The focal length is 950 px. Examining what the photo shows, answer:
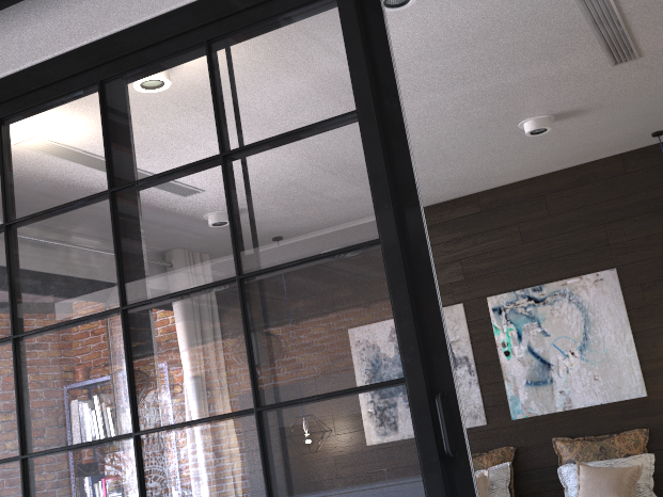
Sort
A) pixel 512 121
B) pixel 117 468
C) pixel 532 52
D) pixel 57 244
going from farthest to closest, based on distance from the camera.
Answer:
pixel 512 121 > pixel 532 52 > pixel 57 244 > pixel 117 468

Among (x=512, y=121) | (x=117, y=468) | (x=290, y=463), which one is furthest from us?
(x=512, y=121)

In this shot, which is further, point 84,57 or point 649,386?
point 649,386

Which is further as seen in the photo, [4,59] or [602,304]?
[602,304]

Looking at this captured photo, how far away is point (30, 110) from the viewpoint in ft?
10.4

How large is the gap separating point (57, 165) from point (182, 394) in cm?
89

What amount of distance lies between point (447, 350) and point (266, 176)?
28.9 inches

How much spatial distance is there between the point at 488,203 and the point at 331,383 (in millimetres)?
4478

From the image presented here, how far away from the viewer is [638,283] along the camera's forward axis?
633cm

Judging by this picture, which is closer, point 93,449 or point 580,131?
point 93,449

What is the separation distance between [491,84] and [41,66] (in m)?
2.44

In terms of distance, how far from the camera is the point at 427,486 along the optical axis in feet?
7.91

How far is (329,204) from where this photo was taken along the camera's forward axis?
2649mm

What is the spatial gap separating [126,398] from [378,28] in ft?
4.33

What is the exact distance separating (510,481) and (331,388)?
422 cm

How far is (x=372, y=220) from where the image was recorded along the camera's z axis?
2.58 meters

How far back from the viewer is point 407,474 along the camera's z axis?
2451mm

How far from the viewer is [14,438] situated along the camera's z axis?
3.02 metres

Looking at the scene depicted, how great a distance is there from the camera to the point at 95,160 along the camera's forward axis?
304cm

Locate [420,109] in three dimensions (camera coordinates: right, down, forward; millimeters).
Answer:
(471, -741, 4989)

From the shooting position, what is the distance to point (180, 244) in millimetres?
2848

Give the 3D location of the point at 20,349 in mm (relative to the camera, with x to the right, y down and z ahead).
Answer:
(-990, 319, 3062)

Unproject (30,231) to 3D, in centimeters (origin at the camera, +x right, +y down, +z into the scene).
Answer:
(-98, -6, 311)
